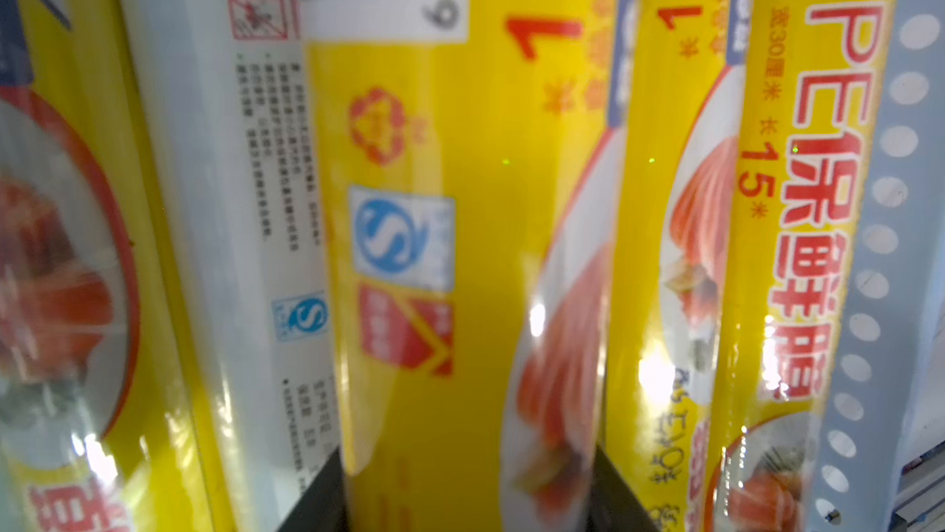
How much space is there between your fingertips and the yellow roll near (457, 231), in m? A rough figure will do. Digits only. 0.06
